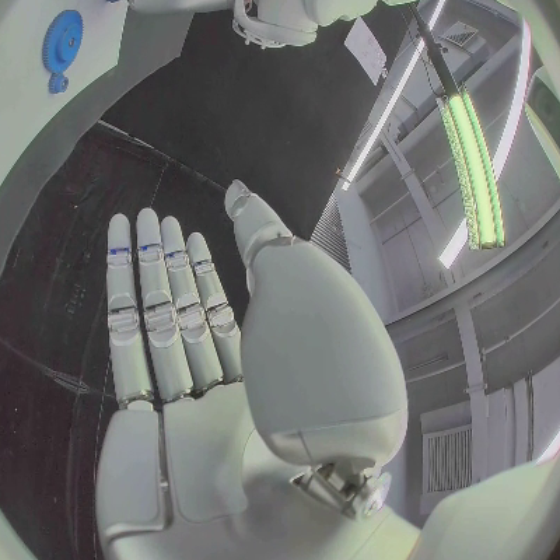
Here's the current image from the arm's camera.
Prompt: From this vantage point, how far off is point [268, 74], in inches? Return JSON.
Response: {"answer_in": 27.9}

Prompt: Which one is deeper in the image, point [314, 94] or point [184, 111]? Return JSON.
Response: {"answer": "point [314, 94]"}

Prompt: From where this photo was taken, how far away is point [353, 70], in inches? Return JSON.
Response: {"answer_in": 30.9}

Prompt: For this image, determine the depth of point [228, 287]. Give it in inches. Return JSON.
Response: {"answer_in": 32.8}

